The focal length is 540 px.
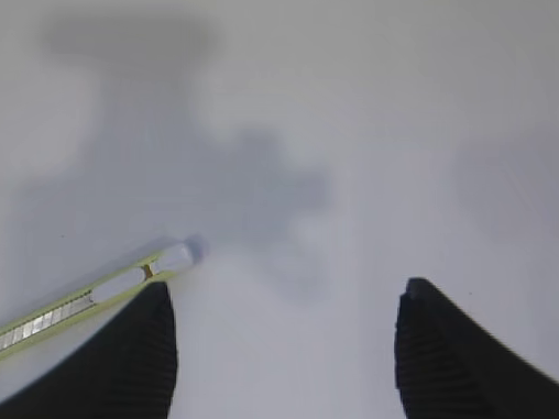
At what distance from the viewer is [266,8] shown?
1.042 ft

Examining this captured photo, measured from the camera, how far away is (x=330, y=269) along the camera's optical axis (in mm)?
299

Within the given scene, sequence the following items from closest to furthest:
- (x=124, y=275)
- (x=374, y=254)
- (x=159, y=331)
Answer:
(x=159, y=331)
(x=124, y=275)
(x=374, y=254)

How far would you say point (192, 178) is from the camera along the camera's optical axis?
0.300 m

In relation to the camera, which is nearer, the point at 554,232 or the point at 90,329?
the point at 90,329

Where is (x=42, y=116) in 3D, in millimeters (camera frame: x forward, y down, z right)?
(298, -51, -130)

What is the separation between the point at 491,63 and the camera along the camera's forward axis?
0.324 metres

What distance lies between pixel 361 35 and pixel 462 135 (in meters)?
0.085

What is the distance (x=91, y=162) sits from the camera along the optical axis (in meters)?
0.297

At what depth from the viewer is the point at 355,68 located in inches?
12.48

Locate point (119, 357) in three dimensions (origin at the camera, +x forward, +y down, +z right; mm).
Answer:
(87, 23, -25)

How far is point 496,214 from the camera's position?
1.022 feet

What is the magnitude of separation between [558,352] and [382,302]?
10.2cm

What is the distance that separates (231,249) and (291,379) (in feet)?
0.248

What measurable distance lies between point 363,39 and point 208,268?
0.163 m

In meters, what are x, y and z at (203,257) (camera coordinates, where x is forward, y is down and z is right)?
(0.295, 0.026, -0.041)

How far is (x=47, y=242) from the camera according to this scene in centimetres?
28.9

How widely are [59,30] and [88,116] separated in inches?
2.10

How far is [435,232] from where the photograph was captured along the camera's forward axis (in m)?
0.307

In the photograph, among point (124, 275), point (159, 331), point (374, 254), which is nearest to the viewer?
point (159, 331)

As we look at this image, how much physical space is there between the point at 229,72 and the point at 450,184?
144mm

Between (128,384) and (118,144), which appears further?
(118,144)

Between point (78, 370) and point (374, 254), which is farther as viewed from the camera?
point (374, 254)
